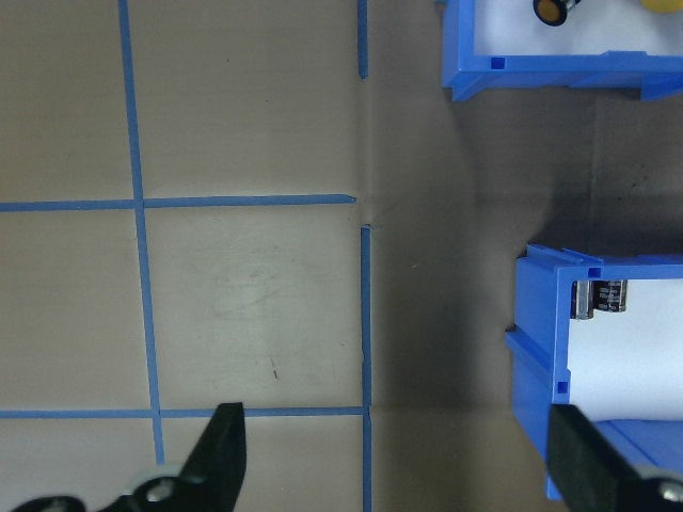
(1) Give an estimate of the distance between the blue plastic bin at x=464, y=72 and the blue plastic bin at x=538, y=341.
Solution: 10.1 inches
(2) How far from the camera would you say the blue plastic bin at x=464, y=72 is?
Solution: 14.5 inches
